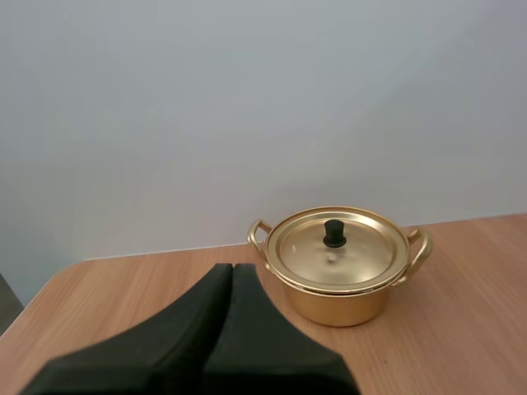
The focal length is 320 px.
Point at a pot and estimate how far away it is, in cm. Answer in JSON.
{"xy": [339, 258], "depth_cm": 33.0}
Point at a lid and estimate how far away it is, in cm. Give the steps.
Position in the image: (324, 250)
Endpoints: (266, 250), (408, 250)
Span in the image = 408 − 266 = 142 px
Actual span ≈ 15.0 cm
Depth = focal length × actual span / span in the image = 320 × 15.0 / 142 = 33.8 cm
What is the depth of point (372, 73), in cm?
41.6
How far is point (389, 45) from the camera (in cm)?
40.0
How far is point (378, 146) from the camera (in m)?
0.463
